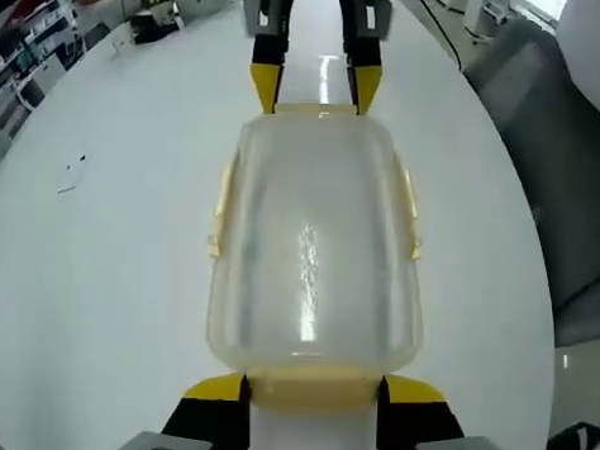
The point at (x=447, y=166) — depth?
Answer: around 24.3 cm
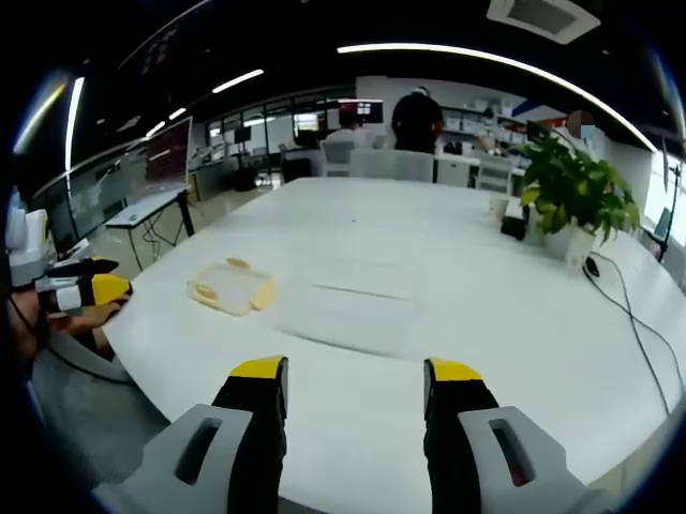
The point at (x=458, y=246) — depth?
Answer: around 47.4 cm
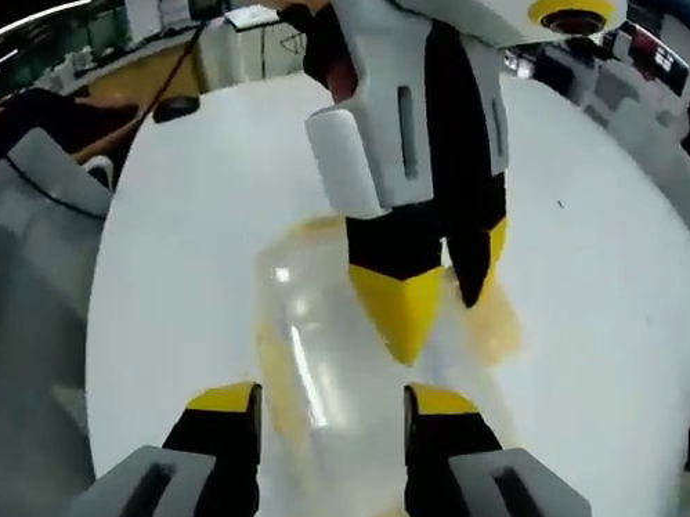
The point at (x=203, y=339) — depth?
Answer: around 20.8 cm
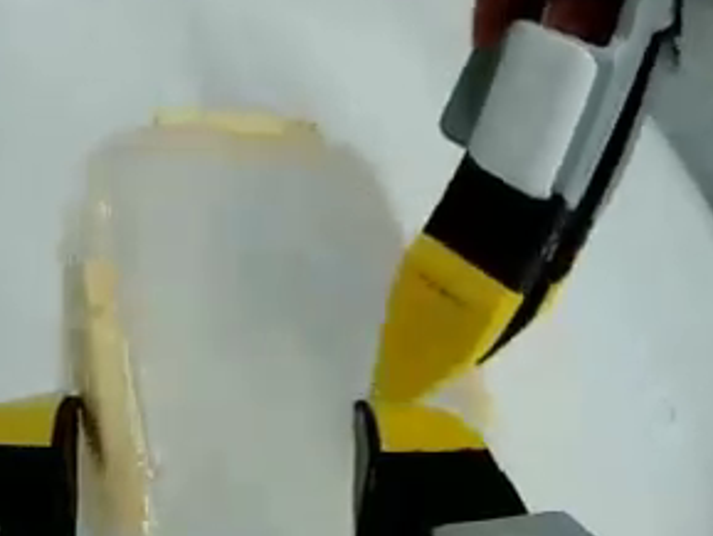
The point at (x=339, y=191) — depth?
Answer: around 28.7 cm
